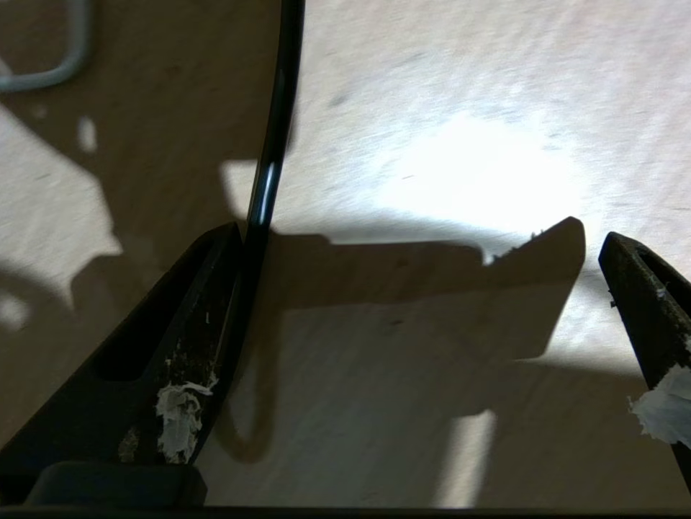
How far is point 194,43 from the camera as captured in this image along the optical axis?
0.394 ft

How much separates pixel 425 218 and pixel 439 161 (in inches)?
0.64

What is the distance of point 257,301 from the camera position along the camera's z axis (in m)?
0.137

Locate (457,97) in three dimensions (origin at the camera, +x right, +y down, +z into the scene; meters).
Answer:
(0.031, -0.044, 0.126)

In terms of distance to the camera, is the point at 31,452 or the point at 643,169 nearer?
the point at 31,452

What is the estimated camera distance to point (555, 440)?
14.9cm

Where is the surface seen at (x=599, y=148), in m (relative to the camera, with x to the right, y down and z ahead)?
(0.074, -0.032, 0.129)

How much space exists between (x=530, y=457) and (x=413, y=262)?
0.079m

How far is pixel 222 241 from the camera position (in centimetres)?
11.3

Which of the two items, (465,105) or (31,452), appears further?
(465,105)

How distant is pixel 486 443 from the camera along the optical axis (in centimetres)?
14.9

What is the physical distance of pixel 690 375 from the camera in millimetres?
82

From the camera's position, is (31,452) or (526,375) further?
(526,375)

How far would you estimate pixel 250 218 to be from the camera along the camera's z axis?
0.426ft

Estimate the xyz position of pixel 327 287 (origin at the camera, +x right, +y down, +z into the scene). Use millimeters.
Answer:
(-5, 8, 137)

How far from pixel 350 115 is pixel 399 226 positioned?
0.109 ft

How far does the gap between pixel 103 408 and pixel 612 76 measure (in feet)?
0.468

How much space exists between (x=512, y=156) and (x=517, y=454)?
0.320ft

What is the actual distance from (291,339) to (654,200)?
0.382ft

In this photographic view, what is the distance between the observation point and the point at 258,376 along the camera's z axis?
14.1 centimetres

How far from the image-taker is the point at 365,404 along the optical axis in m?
0.144
